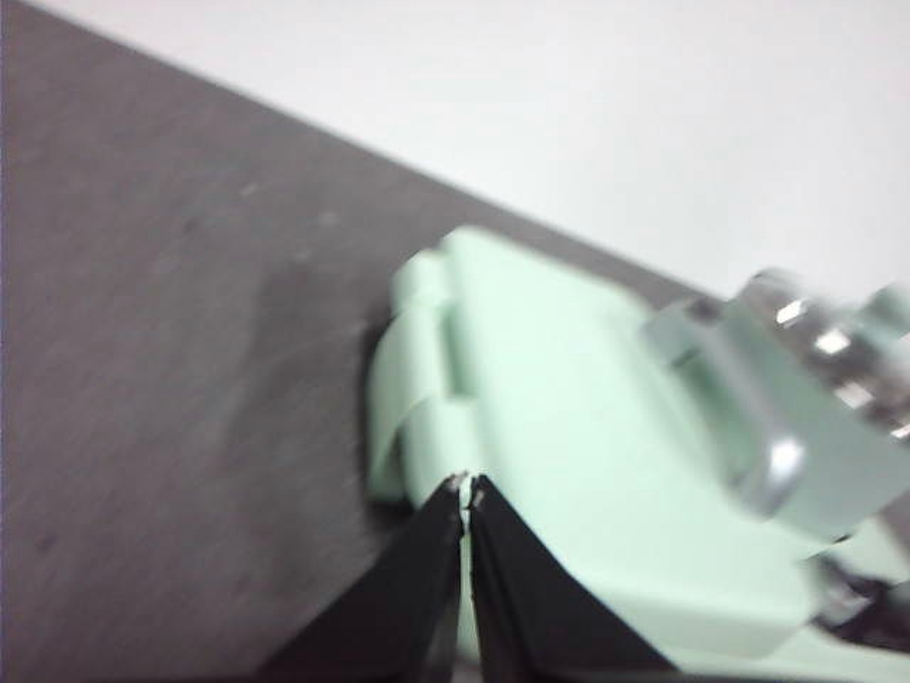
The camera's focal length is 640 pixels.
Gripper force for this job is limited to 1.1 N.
<question>How far must I push the gripper forward so the fingertips line up with the point at pixel 569,426 (cm)? Answer in JSON.</question>
<answer>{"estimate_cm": 16.3}</answer>
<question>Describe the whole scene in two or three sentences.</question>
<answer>A pale mint-green appliance or device with a flat top and a hinge-like edge sits on a dark grey surface. Shiny metallic parts are attached at its right side, and a plain white area fills the upper right. The dark tips of a gripper point in from the bottom of the view.</answer>
<question>In order to align with the point at pixel 569,426, should the arm translate left or right? Answer in JSON.</question>
<answer>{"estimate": "right"}</answer>
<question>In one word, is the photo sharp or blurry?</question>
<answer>Blurry</answer>
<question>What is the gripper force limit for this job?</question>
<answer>The gripper force limit is 1.1 N.</answer>
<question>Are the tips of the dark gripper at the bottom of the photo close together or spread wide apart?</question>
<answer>The gripper tips are close together.</answer>
